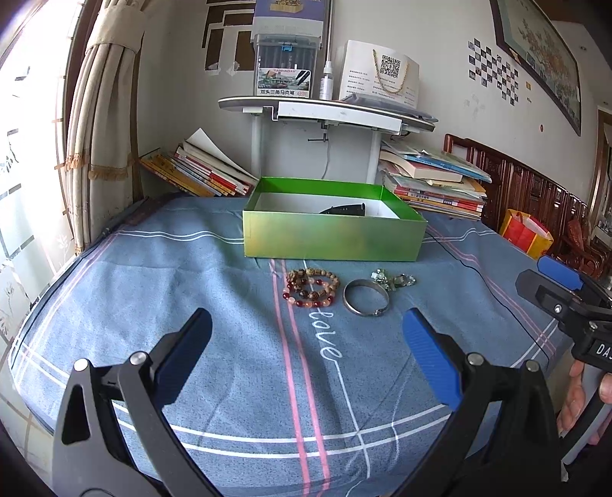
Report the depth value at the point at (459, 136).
28.1 inches
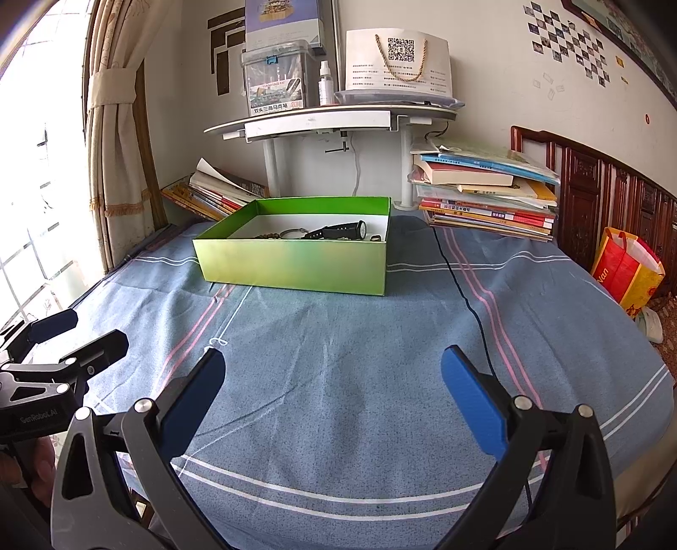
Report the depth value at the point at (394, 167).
25.4 inches
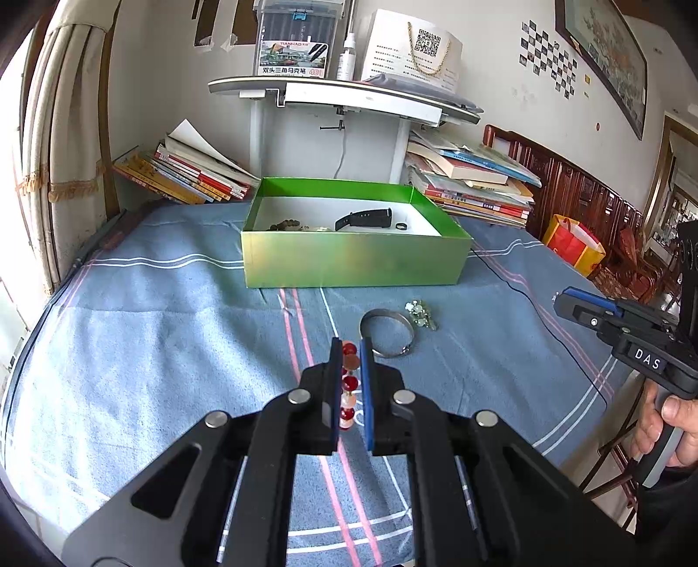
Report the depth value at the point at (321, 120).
22.5 inches
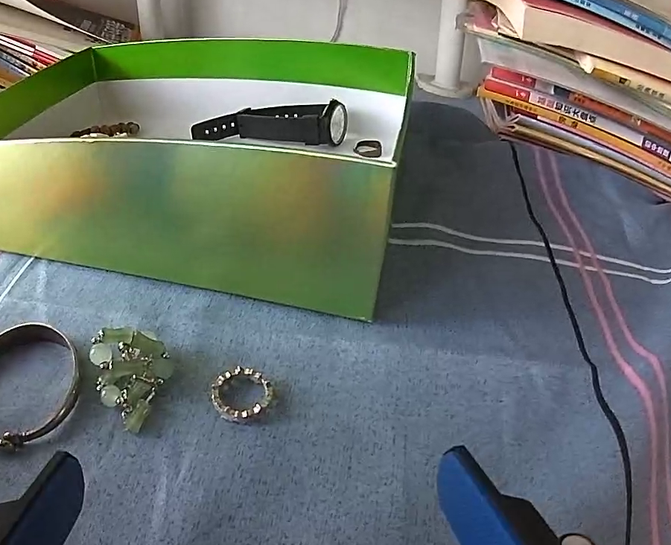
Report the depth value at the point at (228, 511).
4.9 inches
